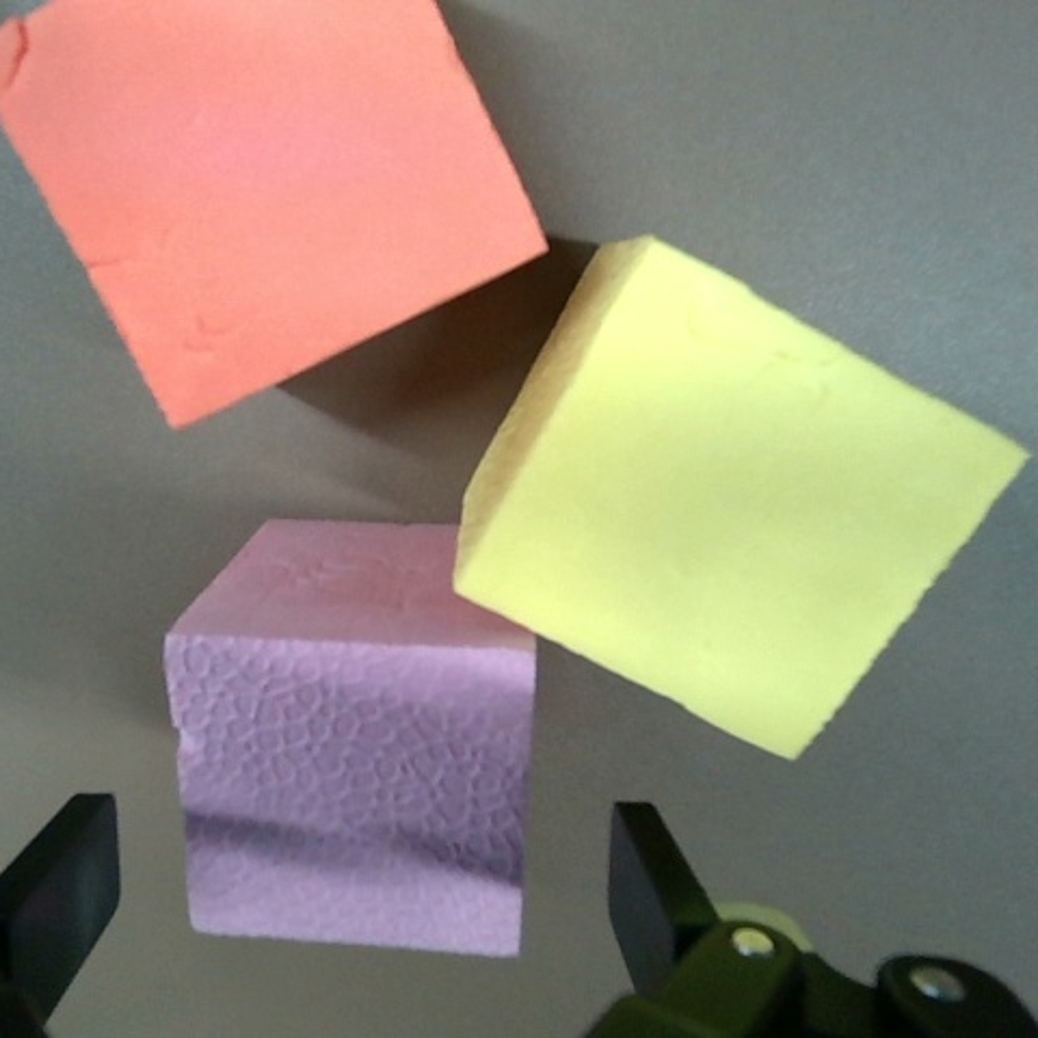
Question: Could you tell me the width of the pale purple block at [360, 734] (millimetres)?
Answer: About 58 millimetres.

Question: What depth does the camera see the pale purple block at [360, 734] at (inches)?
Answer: About 5.3 inches.

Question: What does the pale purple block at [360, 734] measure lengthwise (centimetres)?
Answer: About 8.3 centimetres.

